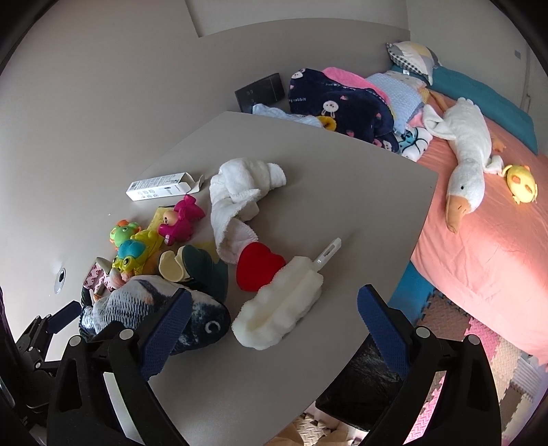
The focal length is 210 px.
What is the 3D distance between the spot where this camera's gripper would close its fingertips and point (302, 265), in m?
0.037

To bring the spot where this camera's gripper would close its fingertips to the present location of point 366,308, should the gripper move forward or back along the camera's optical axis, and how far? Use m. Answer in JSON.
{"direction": "back", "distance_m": 0.032}

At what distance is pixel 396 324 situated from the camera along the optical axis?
72mm

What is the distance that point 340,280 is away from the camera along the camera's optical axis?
0.185m

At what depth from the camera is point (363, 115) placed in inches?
15.92

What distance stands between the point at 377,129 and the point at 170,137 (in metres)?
0.484

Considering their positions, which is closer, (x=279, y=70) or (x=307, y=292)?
(x=307, y=292)

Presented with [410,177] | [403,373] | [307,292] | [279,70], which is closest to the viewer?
[403,373]

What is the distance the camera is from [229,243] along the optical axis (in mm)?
203

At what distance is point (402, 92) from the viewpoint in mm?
624

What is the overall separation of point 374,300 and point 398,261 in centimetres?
11.6

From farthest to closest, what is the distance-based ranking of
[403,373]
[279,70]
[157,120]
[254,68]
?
[279,70], [254,68], [157,120], [403,373]

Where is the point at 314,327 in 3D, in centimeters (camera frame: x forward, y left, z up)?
(16.7, -3.6, -8.4)

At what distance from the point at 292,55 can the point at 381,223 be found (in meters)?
0.628

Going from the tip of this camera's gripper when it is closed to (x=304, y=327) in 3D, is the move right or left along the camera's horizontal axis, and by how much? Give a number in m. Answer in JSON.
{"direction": "right", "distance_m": 0.026}

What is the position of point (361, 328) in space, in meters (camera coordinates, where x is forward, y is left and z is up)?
(0.156, -0.076, -0.084)

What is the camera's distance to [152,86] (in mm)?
303

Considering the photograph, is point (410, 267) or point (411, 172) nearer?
point (411, 172)

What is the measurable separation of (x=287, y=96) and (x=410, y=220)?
0.570 meters

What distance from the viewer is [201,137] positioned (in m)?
0.406

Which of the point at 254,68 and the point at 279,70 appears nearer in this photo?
the point at 254,68

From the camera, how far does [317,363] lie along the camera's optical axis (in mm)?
148

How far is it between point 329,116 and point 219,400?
22.37 inches

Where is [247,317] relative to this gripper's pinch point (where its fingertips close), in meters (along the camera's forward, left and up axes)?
(0.007, 0.019, -0.023)

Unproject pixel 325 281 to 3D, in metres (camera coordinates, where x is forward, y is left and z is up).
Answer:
(0.188, -0.048, -0.047)

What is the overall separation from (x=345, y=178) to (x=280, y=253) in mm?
129

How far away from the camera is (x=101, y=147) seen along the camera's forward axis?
291 mm
